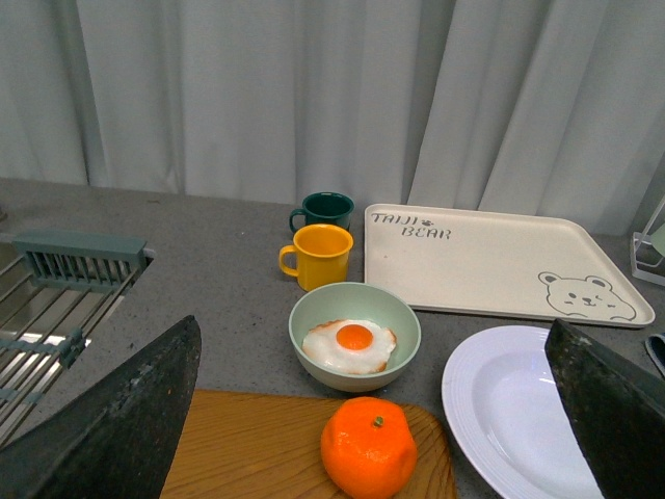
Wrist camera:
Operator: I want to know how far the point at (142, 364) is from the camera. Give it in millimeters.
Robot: 78
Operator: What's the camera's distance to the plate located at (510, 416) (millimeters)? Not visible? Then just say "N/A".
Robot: 406
